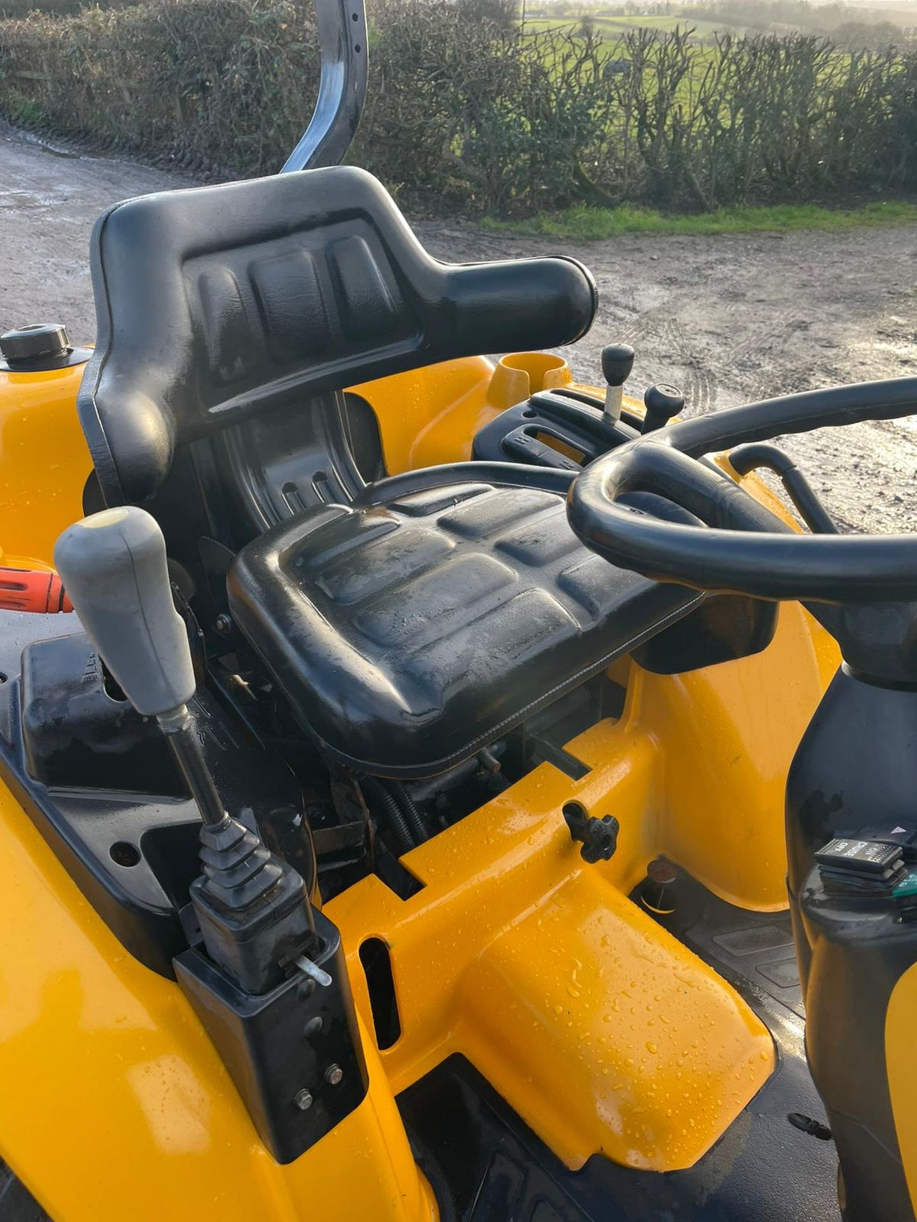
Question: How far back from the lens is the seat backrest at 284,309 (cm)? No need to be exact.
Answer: About 144 cm.

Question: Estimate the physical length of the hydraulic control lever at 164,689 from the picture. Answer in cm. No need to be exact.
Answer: About 29 cm.

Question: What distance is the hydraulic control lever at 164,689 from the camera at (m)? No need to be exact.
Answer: About 0.82 m.

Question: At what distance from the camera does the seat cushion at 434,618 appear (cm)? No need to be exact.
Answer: About 119 cm.

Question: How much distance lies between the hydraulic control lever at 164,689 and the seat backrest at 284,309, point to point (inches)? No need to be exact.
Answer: About 28 in.

